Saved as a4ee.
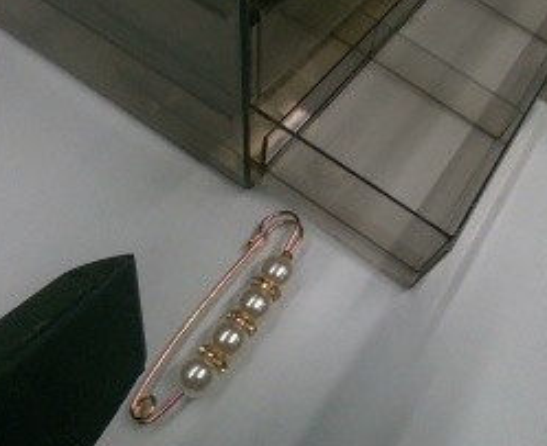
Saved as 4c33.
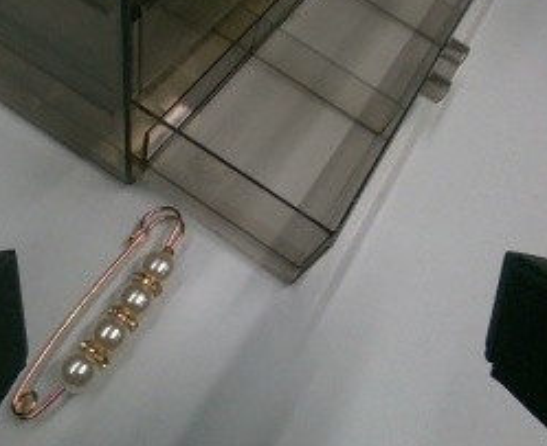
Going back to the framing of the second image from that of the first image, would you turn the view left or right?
Right.
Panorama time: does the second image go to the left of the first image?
No.
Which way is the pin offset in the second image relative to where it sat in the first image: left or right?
Left.
